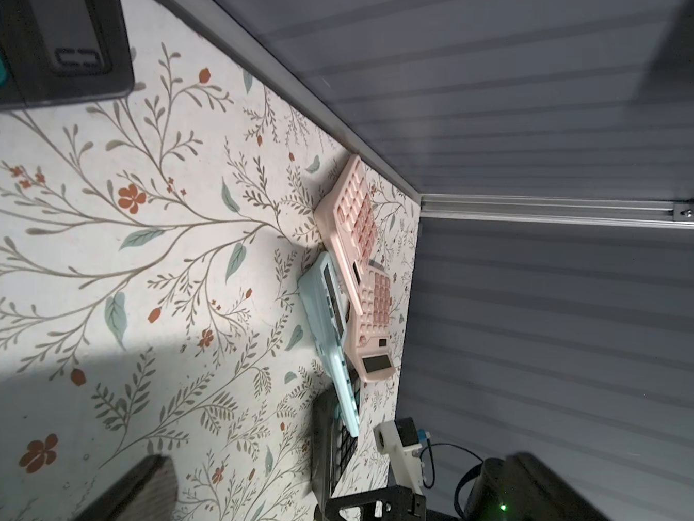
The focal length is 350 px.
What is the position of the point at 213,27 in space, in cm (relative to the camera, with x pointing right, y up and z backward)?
(-9.4, 15.3, -24.7)

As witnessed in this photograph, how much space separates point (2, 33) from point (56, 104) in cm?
2.4

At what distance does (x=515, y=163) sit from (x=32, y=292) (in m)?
0.54

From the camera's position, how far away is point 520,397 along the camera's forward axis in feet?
2.21

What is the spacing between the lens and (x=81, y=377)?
0.18 meters

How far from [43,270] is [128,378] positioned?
7.6 centimetres

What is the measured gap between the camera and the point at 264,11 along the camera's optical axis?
26.6 cm

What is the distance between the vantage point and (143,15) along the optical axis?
193 mm

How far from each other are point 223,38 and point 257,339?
22.2 centimetres

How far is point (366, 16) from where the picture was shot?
0.26 metres

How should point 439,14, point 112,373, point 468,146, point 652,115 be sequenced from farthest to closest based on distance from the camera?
point 468,146
point 652,115
point 439,14
point 112,373

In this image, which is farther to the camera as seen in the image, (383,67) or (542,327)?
(542,327)

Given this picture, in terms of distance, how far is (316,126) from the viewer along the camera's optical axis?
0.35 metres

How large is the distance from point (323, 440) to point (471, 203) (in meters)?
0.52

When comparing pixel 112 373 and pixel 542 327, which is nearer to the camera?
pixel 112 373

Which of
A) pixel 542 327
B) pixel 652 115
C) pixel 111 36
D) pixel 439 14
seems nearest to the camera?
pixel 111 36

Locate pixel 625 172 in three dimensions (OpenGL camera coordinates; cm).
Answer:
(37.2, 10.9, -48.6)

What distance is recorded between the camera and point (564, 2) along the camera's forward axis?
0.23m

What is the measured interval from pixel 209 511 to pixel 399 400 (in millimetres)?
564

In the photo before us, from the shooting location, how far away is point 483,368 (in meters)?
0.71

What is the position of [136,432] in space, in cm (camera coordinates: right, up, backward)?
(-13.3, -10.2, -21.0)

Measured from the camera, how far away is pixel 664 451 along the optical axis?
57.9 cm

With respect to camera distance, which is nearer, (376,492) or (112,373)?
(112,373)
